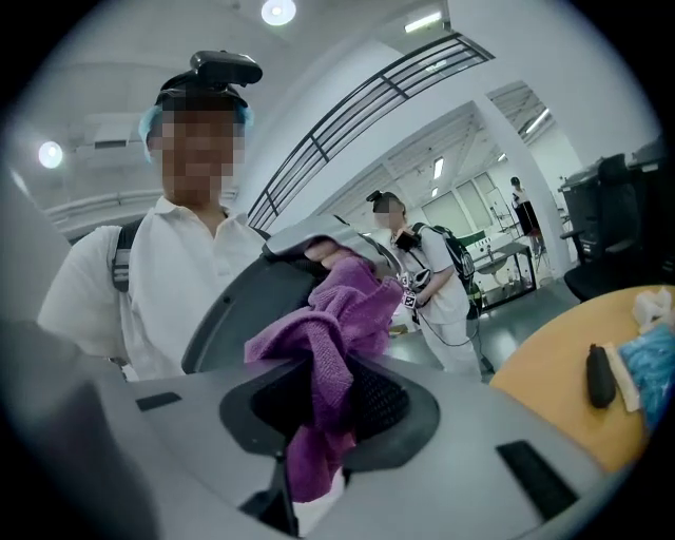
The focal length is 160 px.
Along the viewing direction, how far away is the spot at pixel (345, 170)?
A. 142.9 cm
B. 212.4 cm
B
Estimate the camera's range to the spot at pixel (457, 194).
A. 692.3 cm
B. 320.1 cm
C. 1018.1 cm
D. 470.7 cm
D
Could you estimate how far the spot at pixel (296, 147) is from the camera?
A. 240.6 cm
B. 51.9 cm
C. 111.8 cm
A
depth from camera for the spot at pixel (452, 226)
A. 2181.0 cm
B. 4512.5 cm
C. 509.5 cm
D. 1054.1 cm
C
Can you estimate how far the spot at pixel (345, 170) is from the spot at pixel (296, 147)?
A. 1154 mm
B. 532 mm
A
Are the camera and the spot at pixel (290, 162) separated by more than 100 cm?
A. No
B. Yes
B
